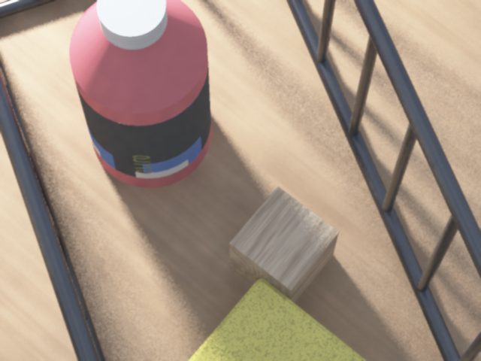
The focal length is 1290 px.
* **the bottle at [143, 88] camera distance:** 58.4 cm
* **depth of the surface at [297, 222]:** 63.8 cm
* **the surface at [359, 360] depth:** 62.2 cm
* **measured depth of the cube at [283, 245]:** 63.4 cm
